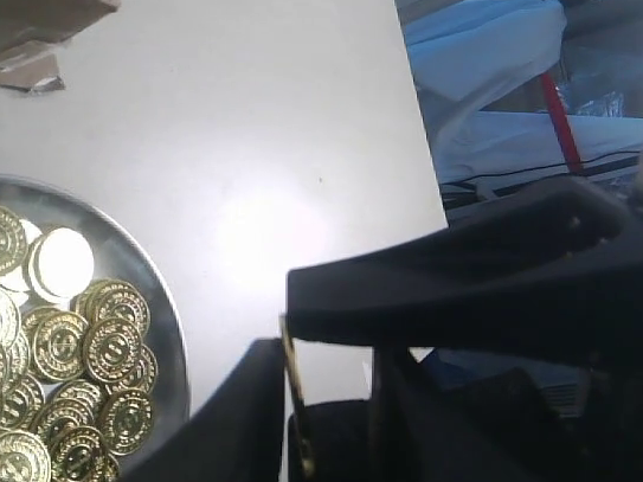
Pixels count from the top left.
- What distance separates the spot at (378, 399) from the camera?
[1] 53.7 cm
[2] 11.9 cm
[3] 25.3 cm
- [2] 11.9 cm
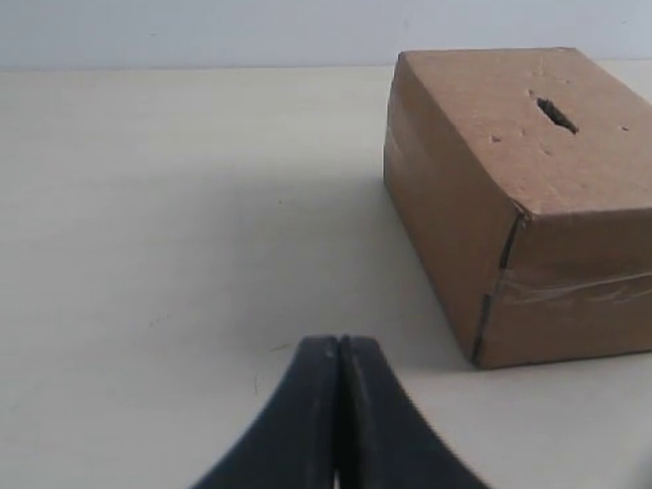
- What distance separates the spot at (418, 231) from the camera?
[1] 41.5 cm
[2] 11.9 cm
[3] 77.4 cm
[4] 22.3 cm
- [1] 41.5 cm
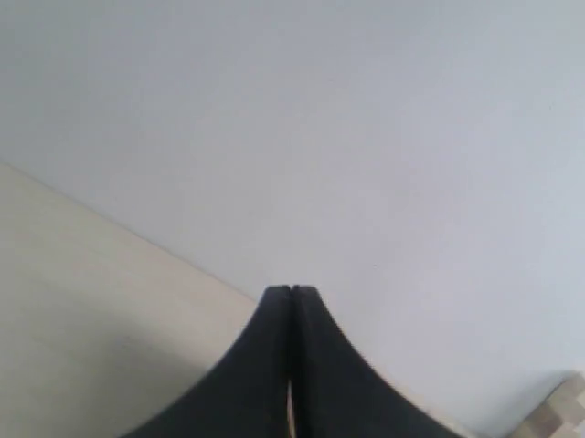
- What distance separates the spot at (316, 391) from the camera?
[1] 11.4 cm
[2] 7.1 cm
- [2] 7.1 cm
